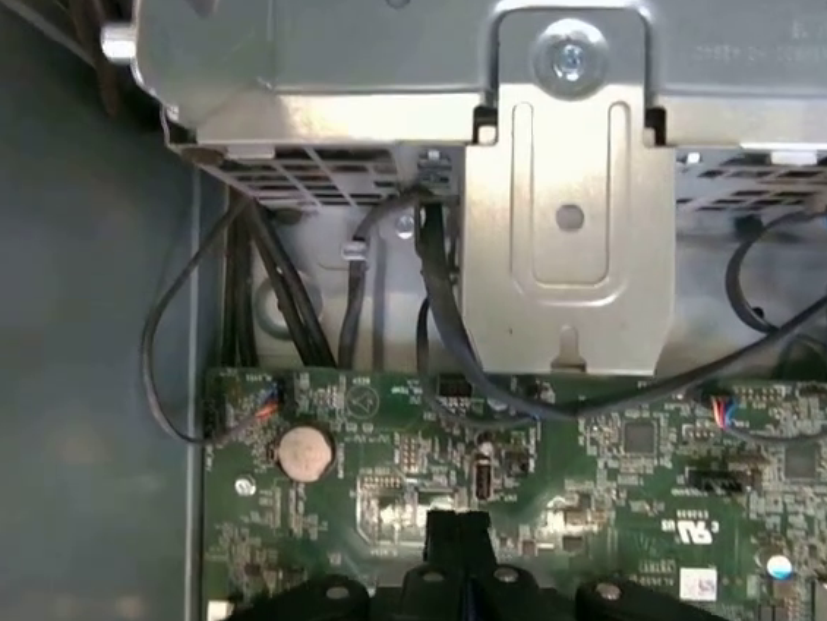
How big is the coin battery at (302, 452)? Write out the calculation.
Actual size ~ 2.0 cm
Endpoints: (284, 434), (322, 472)
Size in pixels = sqrt((322 - 284)**2 + (472 - 434)**2) = 54 px
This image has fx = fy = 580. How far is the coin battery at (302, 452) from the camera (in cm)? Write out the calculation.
Depth = focal length * actual size / size in pixels = 580 * 2.0 / 54 = 21.5 cm
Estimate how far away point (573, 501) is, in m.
0.213
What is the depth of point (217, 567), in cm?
21.9
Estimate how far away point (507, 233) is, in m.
0.134
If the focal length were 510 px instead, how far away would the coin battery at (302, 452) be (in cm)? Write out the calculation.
Depth = focal length * actual size / size in pixels = 510 * 2.0 / 54 = 18.9 cm
